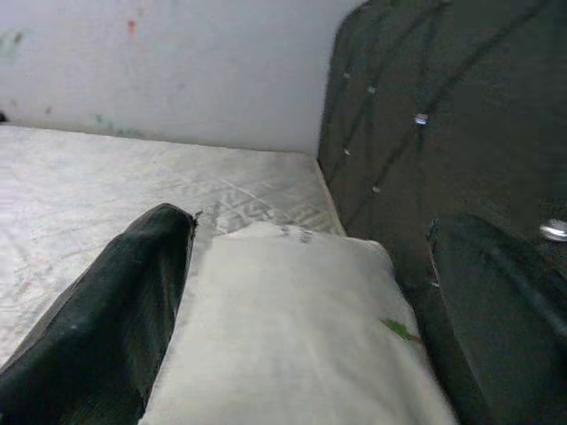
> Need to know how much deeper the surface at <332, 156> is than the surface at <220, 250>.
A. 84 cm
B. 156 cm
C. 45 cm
C.
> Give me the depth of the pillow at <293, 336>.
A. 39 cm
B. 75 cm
A.
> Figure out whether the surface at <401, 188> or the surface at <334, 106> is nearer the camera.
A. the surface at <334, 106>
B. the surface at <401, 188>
B.
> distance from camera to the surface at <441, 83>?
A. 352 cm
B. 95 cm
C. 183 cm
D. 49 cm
D.
